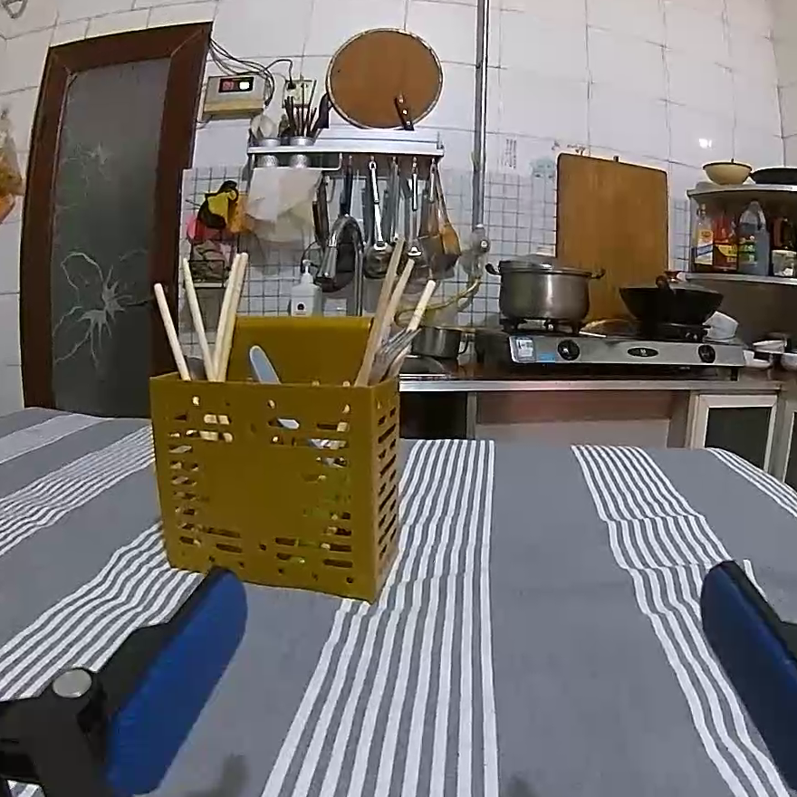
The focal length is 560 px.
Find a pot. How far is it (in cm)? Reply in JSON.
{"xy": [546, 290], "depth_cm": 140.9}
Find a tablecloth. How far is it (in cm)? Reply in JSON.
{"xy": [542, 625], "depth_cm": 29.2}
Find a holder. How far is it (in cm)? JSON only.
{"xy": [279, 484], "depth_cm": 31.3}
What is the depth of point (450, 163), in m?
1.67
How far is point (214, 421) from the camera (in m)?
0.31
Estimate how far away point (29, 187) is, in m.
1.35
